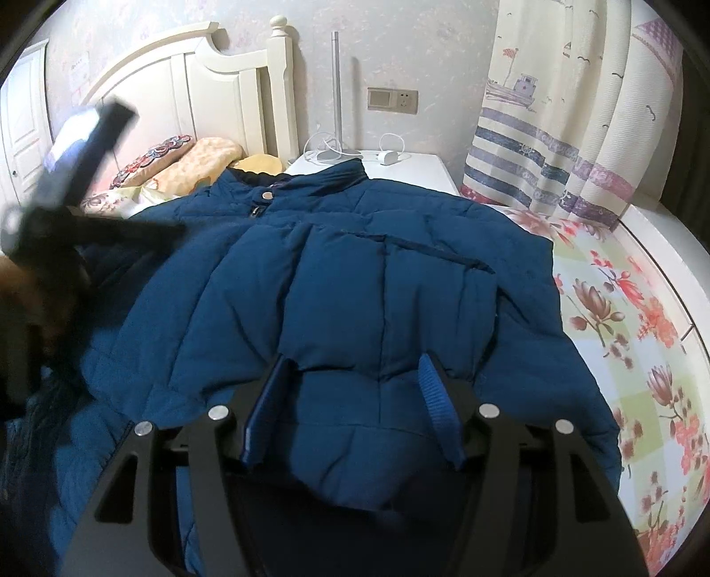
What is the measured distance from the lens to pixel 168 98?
0.731 meters

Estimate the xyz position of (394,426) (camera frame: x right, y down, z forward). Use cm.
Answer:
(1.6, 5.1, 9.4)

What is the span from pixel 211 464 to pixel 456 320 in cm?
11.6

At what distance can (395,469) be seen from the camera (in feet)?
0.270

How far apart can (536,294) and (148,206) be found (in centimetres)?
52.2

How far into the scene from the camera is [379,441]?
0.090 m

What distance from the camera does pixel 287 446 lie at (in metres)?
0.090

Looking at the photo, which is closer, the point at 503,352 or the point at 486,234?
the point at 503,352

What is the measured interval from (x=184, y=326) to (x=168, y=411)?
0.147 feet

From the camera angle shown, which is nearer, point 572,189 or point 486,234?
point 486,234

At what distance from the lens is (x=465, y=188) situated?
696 mm

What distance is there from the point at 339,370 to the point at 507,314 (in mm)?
98

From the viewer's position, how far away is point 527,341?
12.3cm

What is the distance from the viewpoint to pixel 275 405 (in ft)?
0.306

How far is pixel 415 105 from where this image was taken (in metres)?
0.781

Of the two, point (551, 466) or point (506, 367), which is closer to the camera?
point (551, 466)

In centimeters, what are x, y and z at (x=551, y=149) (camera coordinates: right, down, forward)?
(40.7, -29.4, 39.5)

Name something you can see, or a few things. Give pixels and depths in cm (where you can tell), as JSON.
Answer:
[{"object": "white nightstand", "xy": [417, 167], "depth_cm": 78.3}, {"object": "headboard", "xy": [209, 76]}, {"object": "floral bedspread", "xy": [621, 337]}]
